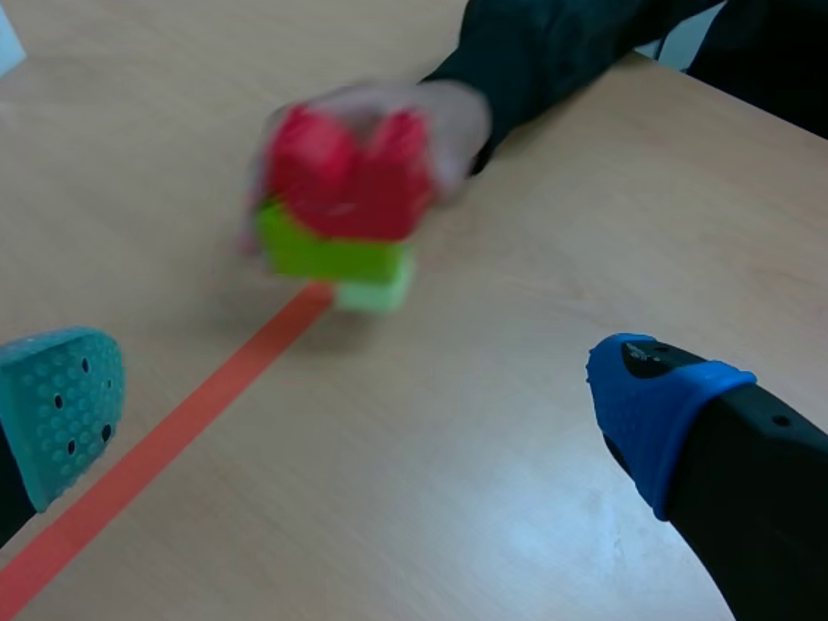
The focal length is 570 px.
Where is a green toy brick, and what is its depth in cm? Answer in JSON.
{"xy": [295, 249], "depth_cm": 28.8}
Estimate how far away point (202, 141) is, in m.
0.406
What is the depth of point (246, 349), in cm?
32.3
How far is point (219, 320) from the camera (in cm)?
33.2
